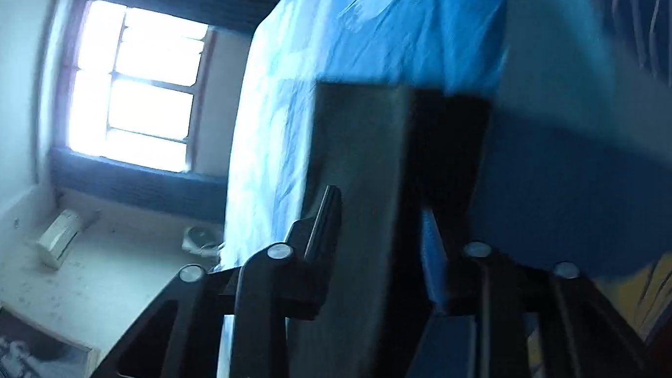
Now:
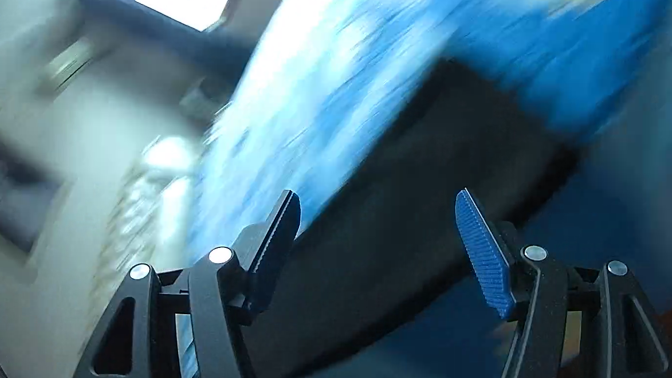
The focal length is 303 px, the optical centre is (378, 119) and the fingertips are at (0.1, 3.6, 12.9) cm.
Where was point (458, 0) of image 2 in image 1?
[336, 37]
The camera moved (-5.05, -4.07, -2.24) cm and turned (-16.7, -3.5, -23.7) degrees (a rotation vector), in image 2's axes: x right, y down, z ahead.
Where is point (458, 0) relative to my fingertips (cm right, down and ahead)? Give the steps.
Same point in image 1: (336, 37)
Lens distortion: too large to triangulate
Estimated depth ≈ 25.9 cm
Right of the camera ≈ 7.4 cm
Down from the camera ≈ -11.1 cm
From the fingertips = (right, down, depth) - fingertips = (7.4, -11.1, 25.9) - (0.1, 3.6, 12.9) = (7.3, -14.7, 13.0) cm
Would the fingertips close on that exact spot? no
